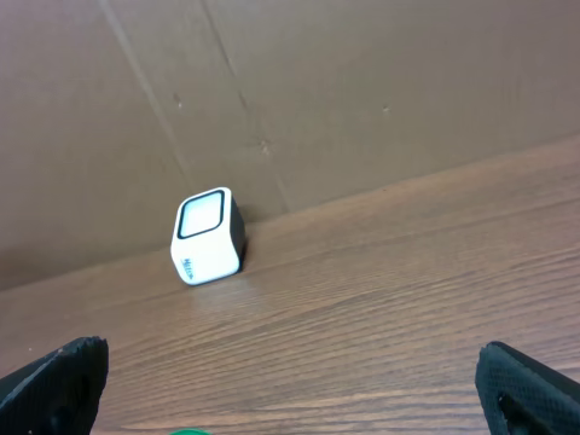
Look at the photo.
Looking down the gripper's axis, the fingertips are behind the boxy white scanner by 39.5 centimetres.
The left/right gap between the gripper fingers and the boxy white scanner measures 11.1 centimetres left.
